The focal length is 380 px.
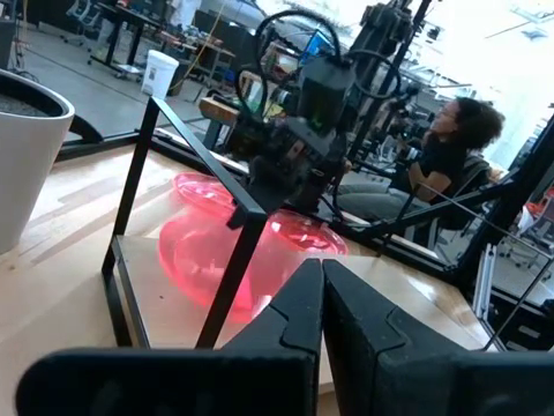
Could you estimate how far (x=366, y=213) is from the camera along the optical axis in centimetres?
208.3

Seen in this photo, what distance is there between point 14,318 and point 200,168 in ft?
1.666

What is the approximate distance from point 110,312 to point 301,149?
24.2 cm

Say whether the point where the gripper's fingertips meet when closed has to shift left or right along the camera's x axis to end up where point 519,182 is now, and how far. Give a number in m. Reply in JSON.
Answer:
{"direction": "right", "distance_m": 0.450}

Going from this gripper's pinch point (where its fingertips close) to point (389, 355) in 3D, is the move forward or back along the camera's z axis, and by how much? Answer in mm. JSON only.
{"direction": "back", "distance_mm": 53}

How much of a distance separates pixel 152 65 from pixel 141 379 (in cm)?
579.0

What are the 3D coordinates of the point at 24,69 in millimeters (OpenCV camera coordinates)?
(-2678, -1466, 4050)

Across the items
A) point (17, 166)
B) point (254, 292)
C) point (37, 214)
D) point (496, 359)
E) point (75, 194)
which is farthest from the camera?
point (75, 194)

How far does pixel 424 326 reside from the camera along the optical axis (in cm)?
6.4

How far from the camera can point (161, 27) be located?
17.252 feet

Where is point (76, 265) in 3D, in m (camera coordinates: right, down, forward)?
(-0.198, 0.057, 0.376)

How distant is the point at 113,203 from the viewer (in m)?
0.515

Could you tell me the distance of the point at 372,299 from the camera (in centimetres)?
7.6

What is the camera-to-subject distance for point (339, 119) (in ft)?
1.629

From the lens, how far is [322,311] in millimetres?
76

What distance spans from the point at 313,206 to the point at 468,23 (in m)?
5.012

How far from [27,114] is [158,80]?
5401 mm

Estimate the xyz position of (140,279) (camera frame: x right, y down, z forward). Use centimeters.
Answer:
(-11.6, 6.1, 32.2)

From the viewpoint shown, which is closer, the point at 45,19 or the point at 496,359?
the point at 496,359

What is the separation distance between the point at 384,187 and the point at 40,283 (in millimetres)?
1981

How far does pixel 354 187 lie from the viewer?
2151 millimetres

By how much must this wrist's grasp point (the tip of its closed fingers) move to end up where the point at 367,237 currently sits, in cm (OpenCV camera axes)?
(17.3, 4.1, 65.7)

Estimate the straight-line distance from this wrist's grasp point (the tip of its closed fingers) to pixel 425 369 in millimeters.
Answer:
65

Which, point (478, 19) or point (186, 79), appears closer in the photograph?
point (478, 19)

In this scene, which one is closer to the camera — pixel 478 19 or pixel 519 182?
pixel 519 182

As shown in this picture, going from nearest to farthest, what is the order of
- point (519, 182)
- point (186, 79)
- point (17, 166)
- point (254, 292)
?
point (17, 166) → point (254, 292) → point (519, 182) → point (186, 79)

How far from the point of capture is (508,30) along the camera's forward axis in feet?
14.566
